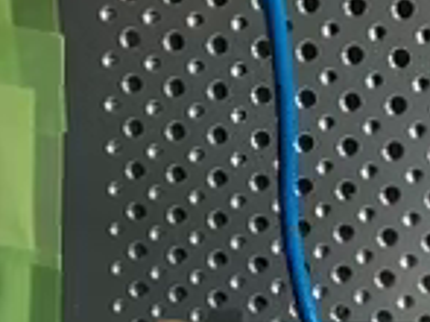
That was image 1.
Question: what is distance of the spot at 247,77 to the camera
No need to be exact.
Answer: About 390 millimeters.

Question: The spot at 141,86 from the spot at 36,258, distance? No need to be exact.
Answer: About 107 millimeters.

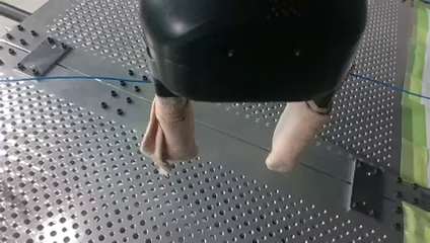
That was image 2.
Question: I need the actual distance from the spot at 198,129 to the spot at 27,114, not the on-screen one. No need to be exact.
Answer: About 281 millimeters.

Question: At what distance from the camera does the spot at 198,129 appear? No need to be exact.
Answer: About 543 millimeters.

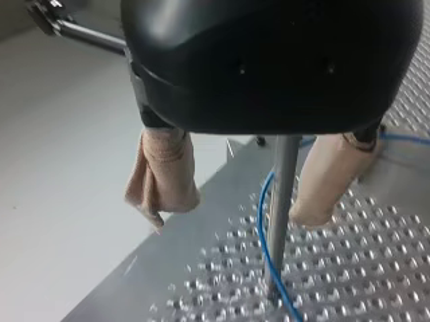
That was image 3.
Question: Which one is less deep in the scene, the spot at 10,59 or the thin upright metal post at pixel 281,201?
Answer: The thin upright metal post at pixel 281,201.

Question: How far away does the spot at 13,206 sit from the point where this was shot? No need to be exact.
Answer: About 1341 millimeters.

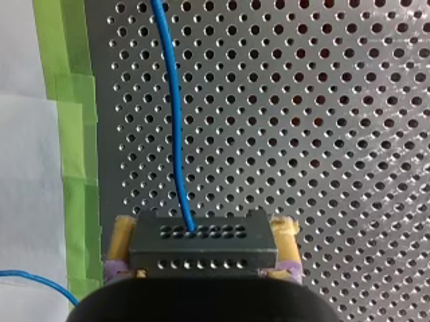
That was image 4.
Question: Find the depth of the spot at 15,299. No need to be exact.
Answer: About 497 millimeters.

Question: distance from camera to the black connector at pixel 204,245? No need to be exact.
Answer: About 113 millimeters.

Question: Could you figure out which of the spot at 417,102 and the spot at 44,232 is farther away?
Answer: The spot at 44,232.

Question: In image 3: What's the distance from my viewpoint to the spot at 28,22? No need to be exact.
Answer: About 2495 millimeters.

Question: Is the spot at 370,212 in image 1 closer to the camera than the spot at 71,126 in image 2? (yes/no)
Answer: Yes.

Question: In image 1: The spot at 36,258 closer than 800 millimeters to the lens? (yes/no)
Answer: Yes.

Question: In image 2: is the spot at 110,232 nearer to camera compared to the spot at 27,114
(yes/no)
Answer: Yes.

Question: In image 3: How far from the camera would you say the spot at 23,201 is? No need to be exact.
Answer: About 1355 millimeters.

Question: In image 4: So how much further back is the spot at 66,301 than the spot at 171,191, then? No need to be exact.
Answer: About 66 millimeters.

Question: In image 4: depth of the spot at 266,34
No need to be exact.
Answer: About 357 millimeters.

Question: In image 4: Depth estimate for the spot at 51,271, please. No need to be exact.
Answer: About 472 millimeters.

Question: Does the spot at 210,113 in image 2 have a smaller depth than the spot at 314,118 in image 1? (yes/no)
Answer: No.

